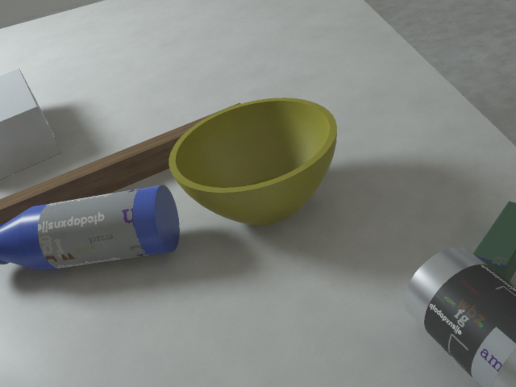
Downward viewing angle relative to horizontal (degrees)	35°
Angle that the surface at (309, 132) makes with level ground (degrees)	65°
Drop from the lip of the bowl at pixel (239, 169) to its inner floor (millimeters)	51 mm
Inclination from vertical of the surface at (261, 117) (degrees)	18°
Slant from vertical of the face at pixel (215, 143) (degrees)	24°
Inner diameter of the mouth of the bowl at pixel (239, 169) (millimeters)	108 mm
